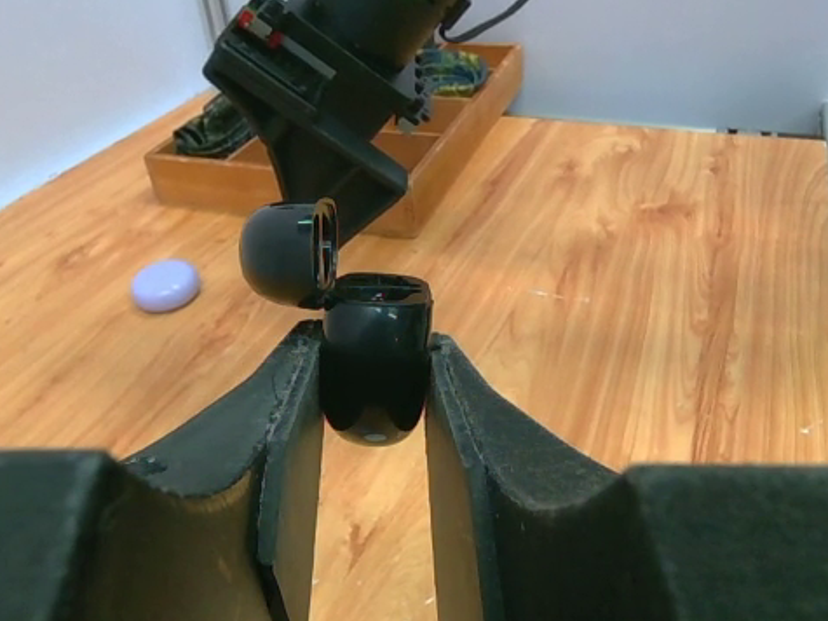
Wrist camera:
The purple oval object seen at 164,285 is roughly 0.049 m across.
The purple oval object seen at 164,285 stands 0.019 m high.
